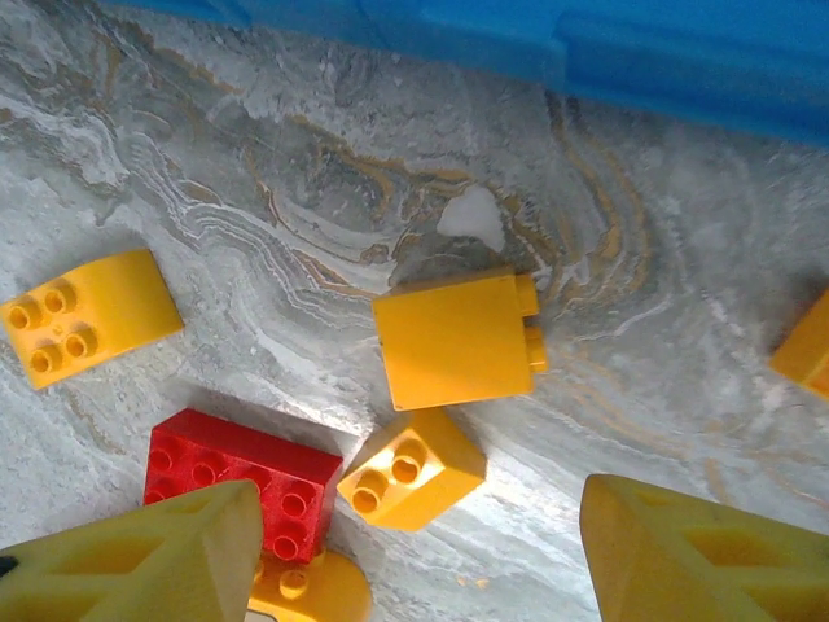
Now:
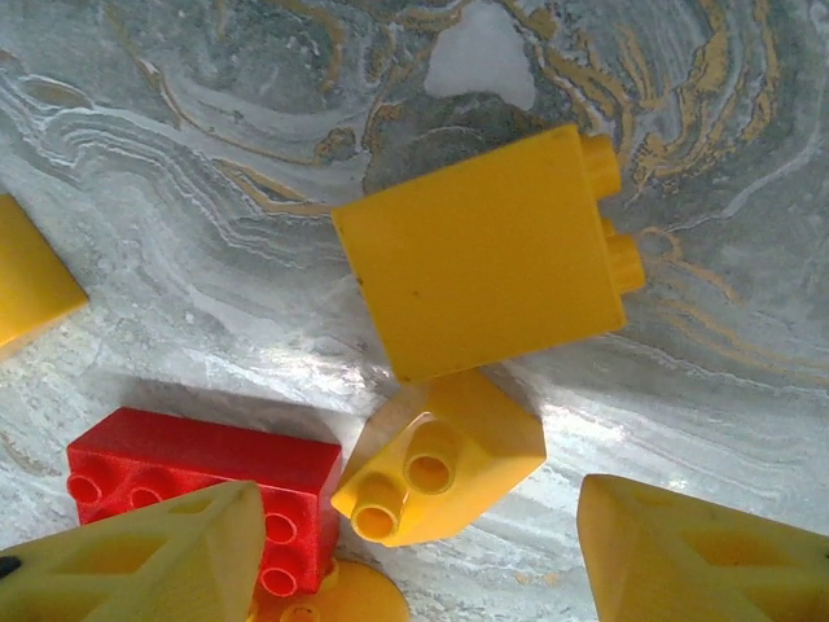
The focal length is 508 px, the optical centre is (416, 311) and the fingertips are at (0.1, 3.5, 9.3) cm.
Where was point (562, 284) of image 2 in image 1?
[499, 362]
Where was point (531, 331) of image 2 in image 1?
[478, 388]
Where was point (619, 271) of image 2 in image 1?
[533, 360]
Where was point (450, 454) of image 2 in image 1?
[421, 462]
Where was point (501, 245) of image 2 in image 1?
[467, 334]
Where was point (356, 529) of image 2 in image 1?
[350, 506]
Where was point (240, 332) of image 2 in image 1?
[287, 365]
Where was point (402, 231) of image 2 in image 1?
[411, 318]
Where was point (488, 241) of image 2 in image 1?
[459, 331]
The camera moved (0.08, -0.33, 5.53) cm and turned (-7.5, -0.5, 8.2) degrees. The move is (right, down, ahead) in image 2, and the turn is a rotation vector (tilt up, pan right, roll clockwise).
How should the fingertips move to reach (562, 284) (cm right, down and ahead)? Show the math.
In image 1: (499, 362)
Lens distortion: small
Corrected for the turn = (499, 362) rotated by (7.5, 0.5, -8.2) degrees = (505, 283)
Disparity in x = 505 - 562 = -57 px
Pixels from centre = 505 - 416 = 89 px
Depth = (focal length * move right - pixels from centre * move ahead) / disparity = (508 * 0.08 - 89 * 5.53) / (-57) = (40.64 - 492.17) / (-57) = -451.53 / (-57) = 7.9 cm
Right of the camera = (x - centre x) * depth / focal length = (562 - 416) * 7.9 / 508 = 2.3 cm
Down from the camera = (y - centre y) * depth / focal length = (284 - 311) * 7.9 / 508 = -0.4 cm
From the fingertips = (right, down, depth) - fingertips = (2.3, -0.4, 7.9) - (0.1, 3.5, 9.3) = (2.2, -3.9, -1.4) cm
Would closing now pinch that exact spot? no
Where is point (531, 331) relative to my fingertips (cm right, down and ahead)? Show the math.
In image 1: (478, 388)
Lens distortion: small
Corrected for the turn = (478, 388) rotated by (7.5, 0.5, -8.2) degrees = (487, 311)
Disparity in x = 487 - 531 = -44 px
Pixels from centre = 487 - 416 = 71 px
Depth = (focal length * move right - pixels from centre * move ahead) / disparity = (508 * 0.08 - 71 * 5.53) / (-44) = (40.64 - 392.63) / (-44) = -351.99 / (-44) = 8.0 cm
Right of the camera = (x - centre x) * depth / focal length = (531 - 416) * 8.0 / 508 = 1.8 cm
Down from the camera = (y - centre y) * depth / focal length = (331 - 311) * 8.0 / 508 = 0.3 cm
From the fingertips = (right, down, depth) - fingertips = (1.8, 0.3, 8.0) - (0.1, 3.5, 9.3) = (1.7, -3.2, -1.3) cm
Would closing now pinch that exact spot? no
